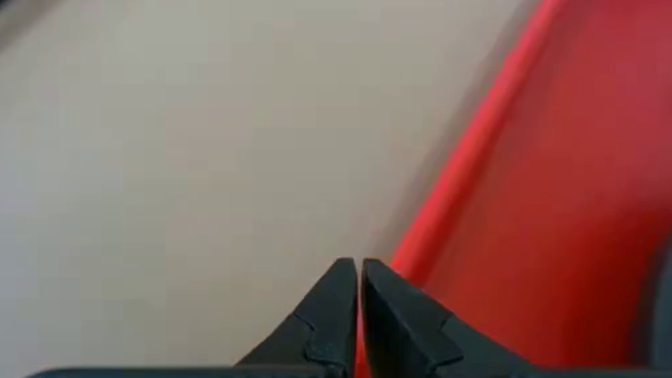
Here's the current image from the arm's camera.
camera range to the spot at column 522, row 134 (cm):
20.3
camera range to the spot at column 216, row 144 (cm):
18.6
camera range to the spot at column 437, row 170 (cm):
20.3
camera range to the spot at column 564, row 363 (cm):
17.3
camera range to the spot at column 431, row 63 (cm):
22.0
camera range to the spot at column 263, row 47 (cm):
20.5
